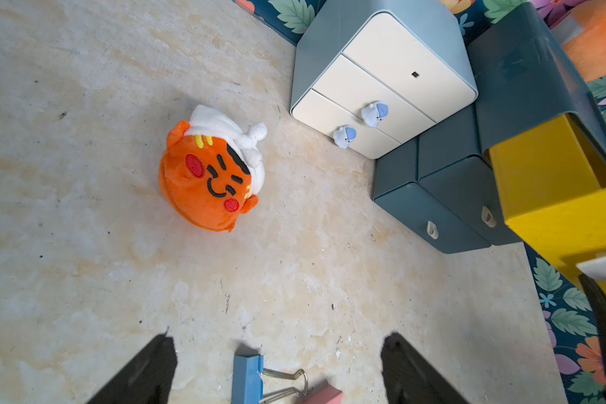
From the camera's view, the drawer at (345,84) is located, with respect to the hand, on the right.
With respect to the small teal fold-back binder clip at (249,400), the fingertips show up on the right side of the frame.
Considering only the image's vertical axis, the way the drawer at (345,84) lies from the small teal fold-back binder clip at (249,400) is up.
